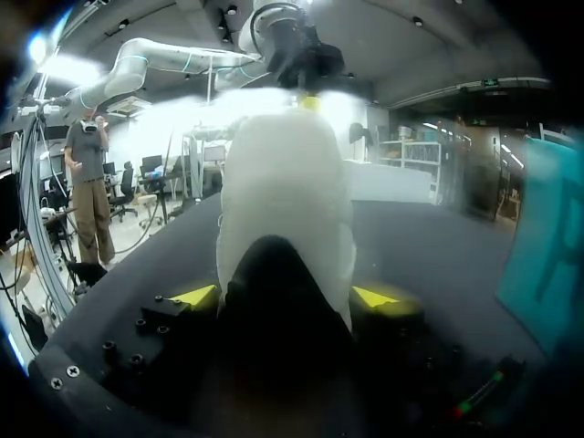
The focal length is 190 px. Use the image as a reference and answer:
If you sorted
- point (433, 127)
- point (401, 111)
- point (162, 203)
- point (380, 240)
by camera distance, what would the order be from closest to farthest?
point (380, 240), point (162, 203), point (433, 127), point (401, 111)

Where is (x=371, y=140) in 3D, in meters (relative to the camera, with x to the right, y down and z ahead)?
(2.293, -2.170, 4.442)

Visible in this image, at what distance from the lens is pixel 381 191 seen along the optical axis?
18.64 inches

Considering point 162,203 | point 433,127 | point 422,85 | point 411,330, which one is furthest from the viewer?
point 433,127

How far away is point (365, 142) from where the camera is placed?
14.725 feet

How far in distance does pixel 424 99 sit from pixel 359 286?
191.16 inches

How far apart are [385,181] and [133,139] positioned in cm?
567.2

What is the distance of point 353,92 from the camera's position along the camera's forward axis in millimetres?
4049

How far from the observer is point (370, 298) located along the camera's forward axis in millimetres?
86

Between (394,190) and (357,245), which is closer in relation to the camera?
(357,245)

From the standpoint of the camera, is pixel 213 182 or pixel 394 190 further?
pixel 213 182

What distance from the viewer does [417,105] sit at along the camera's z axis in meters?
3.228

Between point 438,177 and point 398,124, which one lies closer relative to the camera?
point 438,177

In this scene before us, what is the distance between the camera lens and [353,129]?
4.391 metres

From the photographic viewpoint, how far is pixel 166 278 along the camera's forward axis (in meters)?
0.151

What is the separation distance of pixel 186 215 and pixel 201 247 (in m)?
0.167

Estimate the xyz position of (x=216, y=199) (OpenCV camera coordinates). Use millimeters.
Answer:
(-186, -59, 494)

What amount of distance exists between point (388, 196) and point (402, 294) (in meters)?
0.416

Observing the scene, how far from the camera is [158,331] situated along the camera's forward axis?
5.7 cm

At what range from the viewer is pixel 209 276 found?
162mm

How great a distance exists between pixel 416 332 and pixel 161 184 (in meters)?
2.295

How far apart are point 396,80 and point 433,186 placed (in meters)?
2.620

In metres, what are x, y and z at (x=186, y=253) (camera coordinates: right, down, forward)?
(-0.115, 0.037, 0.201)
